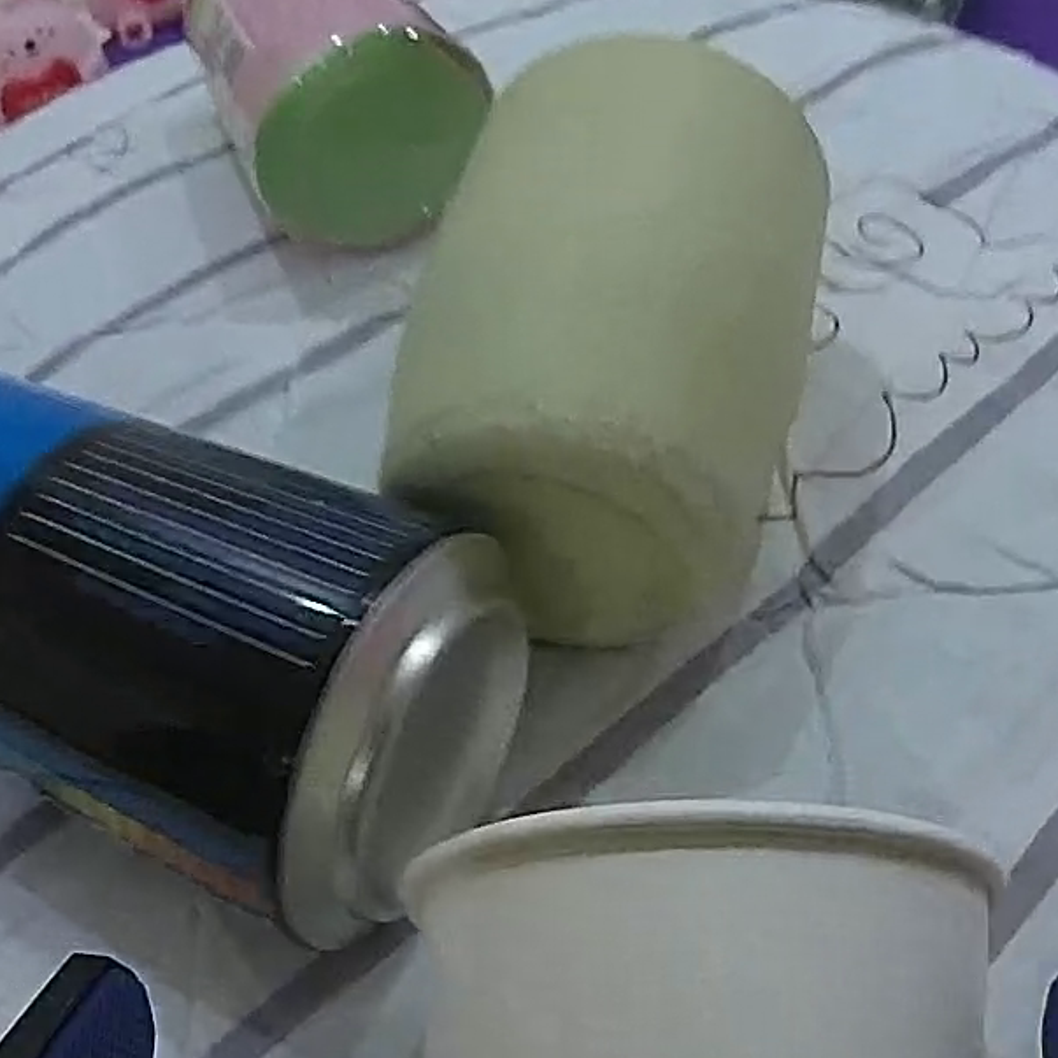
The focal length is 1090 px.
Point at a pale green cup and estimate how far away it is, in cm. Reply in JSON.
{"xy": [599, 381], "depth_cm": 15.3}
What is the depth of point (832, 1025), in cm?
9.2
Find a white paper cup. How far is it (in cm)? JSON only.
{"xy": [706, 1030], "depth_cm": 9.1}
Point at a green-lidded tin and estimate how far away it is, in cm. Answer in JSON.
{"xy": [346, 95], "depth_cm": 23.4}
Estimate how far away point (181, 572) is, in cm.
13.1
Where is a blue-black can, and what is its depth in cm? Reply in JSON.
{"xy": [267, 674], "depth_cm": 12.4}
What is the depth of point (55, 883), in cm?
16.7
